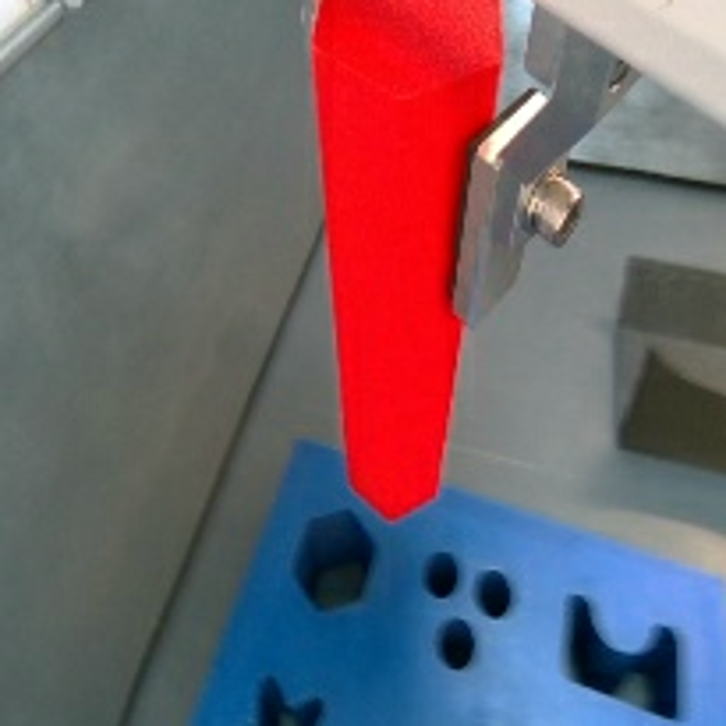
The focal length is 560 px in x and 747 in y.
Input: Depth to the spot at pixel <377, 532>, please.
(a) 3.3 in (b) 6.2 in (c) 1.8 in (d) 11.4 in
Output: d
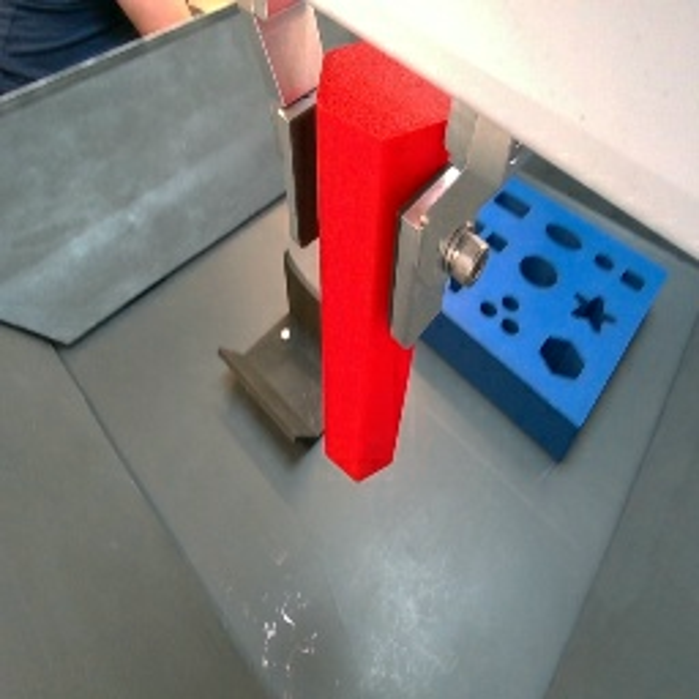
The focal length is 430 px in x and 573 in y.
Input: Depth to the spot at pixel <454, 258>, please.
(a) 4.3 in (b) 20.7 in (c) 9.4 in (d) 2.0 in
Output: a
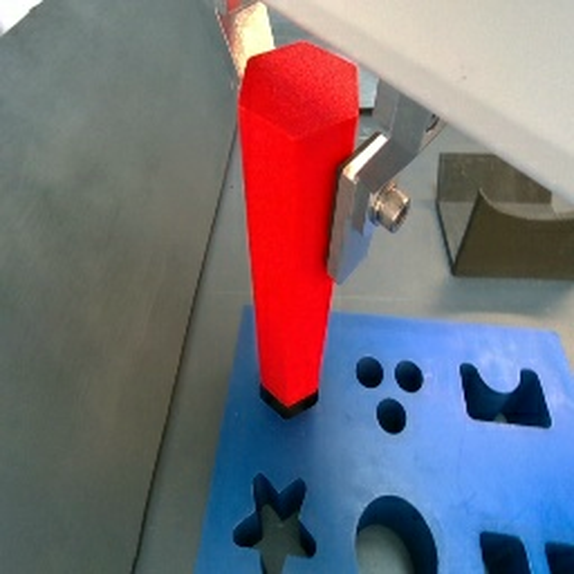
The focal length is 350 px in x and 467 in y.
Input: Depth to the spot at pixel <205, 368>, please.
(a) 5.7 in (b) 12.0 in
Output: b
